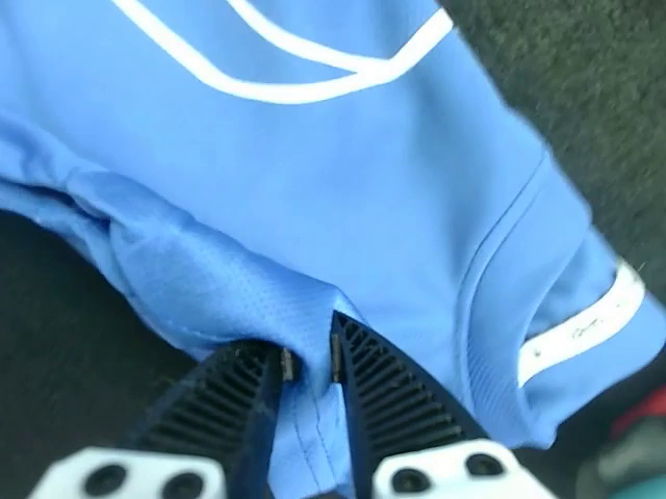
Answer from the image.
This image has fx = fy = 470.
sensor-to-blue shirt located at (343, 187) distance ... 14 centimetres.
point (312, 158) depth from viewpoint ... 14 centimetres.
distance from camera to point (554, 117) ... 14 centimetres.
